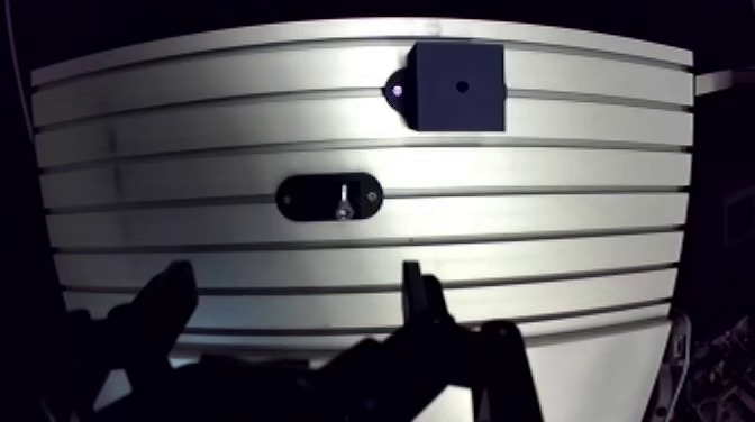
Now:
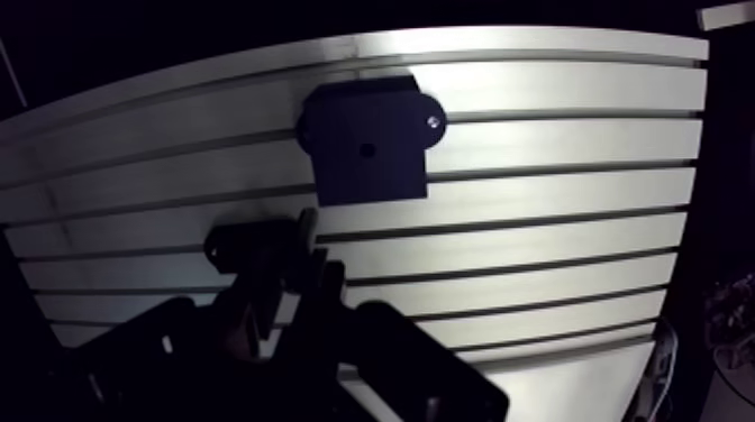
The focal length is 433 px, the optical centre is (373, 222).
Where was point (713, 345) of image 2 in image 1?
[696, 401]
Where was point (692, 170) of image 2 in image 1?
[689, 156]
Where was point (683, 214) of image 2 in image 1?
[685, 195]
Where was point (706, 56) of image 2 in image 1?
[691, 64]
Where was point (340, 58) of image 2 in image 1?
[426, 35]
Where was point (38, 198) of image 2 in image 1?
[95, 139]
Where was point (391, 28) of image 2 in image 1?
[464, 17]
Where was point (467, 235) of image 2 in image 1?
[517, 197]
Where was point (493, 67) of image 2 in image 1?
[540, 56]
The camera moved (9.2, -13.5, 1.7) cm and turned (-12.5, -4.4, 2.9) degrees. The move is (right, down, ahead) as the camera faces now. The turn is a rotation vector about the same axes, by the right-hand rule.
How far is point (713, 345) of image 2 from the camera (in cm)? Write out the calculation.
Match in image 1: (696, 401)
Lens distortion: too large to triangulate
Depth ≈ 149.2 cm
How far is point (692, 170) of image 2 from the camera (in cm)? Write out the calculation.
Match in image 1: (689, 156)
Lens distortion: too large to triangulate
Depth ≈ 34.1 cm
